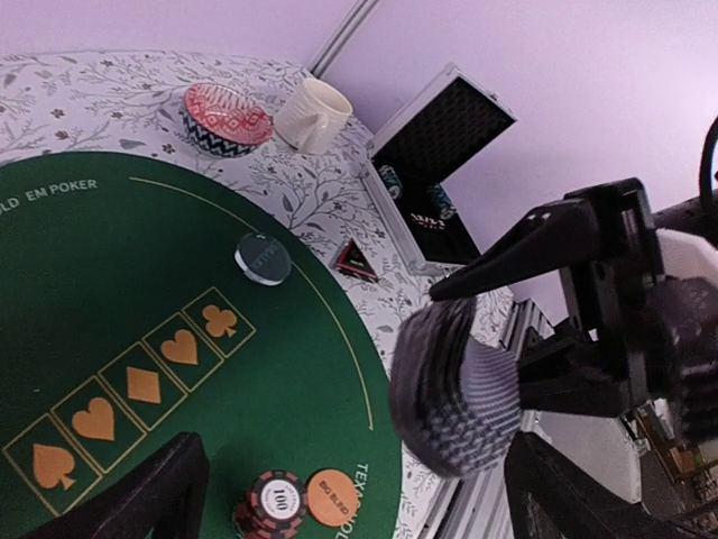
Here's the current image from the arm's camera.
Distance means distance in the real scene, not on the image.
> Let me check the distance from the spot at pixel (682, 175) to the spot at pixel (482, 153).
Approx. 426 mm
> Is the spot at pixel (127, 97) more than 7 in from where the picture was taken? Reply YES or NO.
YES
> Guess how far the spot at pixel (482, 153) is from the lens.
Approx. 742 mm
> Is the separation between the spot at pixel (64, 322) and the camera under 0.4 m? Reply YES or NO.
YES
